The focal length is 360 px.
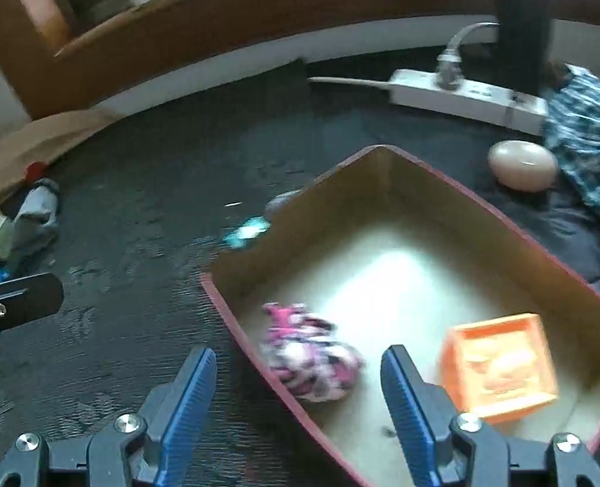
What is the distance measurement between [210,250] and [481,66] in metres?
0.447

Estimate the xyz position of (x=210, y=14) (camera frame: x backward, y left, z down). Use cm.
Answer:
(-42.4, 12.5, -32.6)

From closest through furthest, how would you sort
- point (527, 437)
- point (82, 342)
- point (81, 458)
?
point (81, 458) < point (527, 437) < point (82, 342)

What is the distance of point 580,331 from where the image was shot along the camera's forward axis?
19.4 cm

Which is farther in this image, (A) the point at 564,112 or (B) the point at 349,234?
(A) the point at 564,112

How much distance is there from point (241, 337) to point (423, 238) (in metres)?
0.166

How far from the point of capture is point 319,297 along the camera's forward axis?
0.267 m

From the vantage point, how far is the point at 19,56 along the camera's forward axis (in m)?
0.387

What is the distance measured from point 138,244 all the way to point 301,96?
0.864 feet

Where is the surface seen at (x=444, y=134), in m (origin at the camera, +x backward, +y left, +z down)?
(-0.352, -0.155, -0.118)

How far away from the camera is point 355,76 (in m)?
0.453

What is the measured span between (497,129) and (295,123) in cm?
23.4

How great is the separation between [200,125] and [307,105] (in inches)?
5.68

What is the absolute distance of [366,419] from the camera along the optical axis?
0.207 m

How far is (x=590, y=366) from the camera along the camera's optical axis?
185 millimetres

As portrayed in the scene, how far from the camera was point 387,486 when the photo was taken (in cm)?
17.8

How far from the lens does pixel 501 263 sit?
239 mm

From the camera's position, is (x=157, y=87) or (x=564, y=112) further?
(x=157, y=87)

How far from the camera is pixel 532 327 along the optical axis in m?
0.169

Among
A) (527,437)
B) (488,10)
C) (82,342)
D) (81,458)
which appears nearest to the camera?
(81,458)

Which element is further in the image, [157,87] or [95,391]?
[157,87]

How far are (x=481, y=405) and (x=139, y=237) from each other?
1.108 ft

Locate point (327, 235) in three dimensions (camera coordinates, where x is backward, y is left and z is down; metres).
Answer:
(-0.297, -0.023, -0.006)
